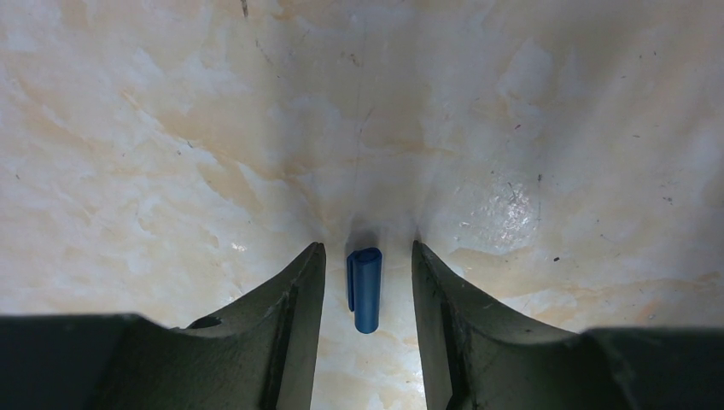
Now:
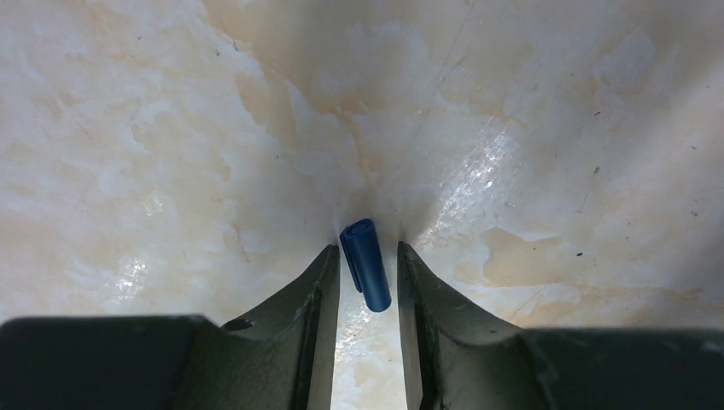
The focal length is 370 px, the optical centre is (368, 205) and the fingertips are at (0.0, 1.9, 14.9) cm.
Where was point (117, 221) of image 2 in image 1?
[149, 292]
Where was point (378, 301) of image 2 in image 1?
[368, 323]
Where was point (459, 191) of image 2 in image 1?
[411, 222]
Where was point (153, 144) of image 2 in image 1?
[156, 230]
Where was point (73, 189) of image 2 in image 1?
[113, 273]
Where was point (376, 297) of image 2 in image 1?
[368, 318]
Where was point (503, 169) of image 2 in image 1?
[444, 195]
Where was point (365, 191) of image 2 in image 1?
[330, 236]
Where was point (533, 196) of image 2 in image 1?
[483, 212]
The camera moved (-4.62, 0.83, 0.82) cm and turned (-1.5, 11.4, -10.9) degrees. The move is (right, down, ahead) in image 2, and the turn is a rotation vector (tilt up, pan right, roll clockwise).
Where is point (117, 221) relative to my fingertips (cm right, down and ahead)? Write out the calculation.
In image 1: (149, 292)
Lens distortion: small
With the camera's turn undone = (149, 292) rotated by (1.5, -11.4, 10.9) degrees = (22, 238)
Parallax in x = 22 - 117 = -95 px
Pixels from centre = 22 - 368 = -346 px
Depth = (focal length * move right - pixels from centre * move ahead) / parallax = (370 * (-4.62) - (-346) * 0.82) / (-95) = (-1709.4 - (-283.72)) / (-95) = -1425.68 / (-95) = 15.0 cm
Right of the camera ≈ -10.3 cm
Down from the camera ≈ 0.7 cm
From the fingertips = (right, down, depth) - fingertips = (-10.3, 0.7, 15.0) - (0.0, 1.9, 14.9) = (-10.3, -1.2, 0.1) cm
Would the fingertips close on that exact spot? no
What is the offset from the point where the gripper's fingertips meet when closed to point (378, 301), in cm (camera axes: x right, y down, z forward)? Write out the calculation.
In image 1: (368, 323)
Lens distortion: small
With the camera's turn undone = (368, 323) rotated by (1.5, -11.4, 10.9) degrees = (272, 306)
Parallax in x = 272 - 378 = -106 px
Pixels from centre = 272 - 368 = -96 px
Depth = (focal length * move right - pixels from centre * move ahead) / parallax = (370 * (-4.62) - (-96) * 0.82) / (-106) = (-1709.4 - (-78.72)) / (-106) = -1630.68 / (-106) = 15.4 cm
Right of the camera = (x - centre x) * depth / focal length = (378 - 368) * 15.4 / 370 = 0.4 cm
Down from the camera = (y - centre y) * depth / focal length = (301 - 205) * 15.4 / 370 = 4.0 cm
From the fingertips = (right, down, depth) - fingertips = (0.4, 4.0, 15.4) - (0.0, 1.9, 14.9) = (0.4, 2.1, 0.5) cm
Would the fingertips close on that exact spot? maybe
